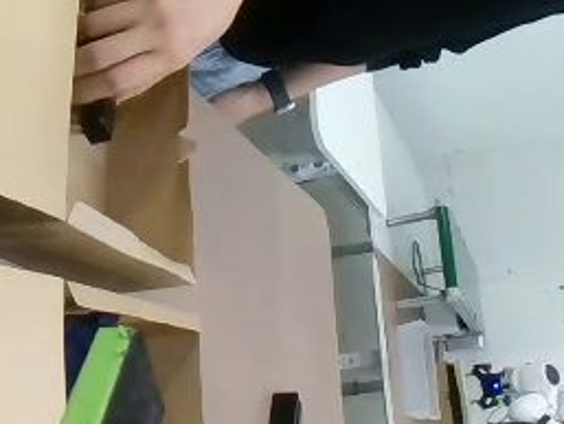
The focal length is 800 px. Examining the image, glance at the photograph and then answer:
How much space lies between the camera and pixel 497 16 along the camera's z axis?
795 millimetres

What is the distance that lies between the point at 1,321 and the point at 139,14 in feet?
0.821

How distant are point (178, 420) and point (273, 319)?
43.2 centimetres

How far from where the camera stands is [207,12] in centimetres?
56.9

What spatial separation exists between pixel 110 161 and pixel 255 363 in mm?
367

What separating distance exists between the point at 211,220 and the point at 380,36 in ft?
0.900

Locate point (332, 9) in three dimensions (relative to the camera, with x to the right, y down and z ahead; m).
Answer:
(0.052, -0.212, 0.817)

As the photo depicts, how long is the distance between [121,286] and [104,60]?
18.4 cm

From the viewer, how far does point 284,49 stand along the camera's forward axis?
87.9 centimetres

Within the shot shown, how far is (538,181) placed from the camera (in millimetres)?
4064

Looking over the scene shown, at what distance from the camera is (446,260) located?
7.527ft

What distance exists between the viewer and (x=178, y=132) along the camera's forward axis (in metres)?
0.646

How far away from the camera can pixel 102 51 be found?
543 millimetres

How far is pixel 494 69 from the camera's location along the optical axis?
144.10 inches

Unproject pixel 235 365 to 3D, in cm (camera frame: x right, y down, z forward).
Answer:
(-5.3, 17.1, 87.7)

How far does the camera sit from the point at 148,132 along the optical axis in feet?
2.153

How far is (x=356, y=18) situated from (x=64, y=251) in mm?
443

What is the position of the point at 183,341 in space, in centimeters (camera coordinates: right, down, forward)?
(-7.5, 9.9, 59.7)
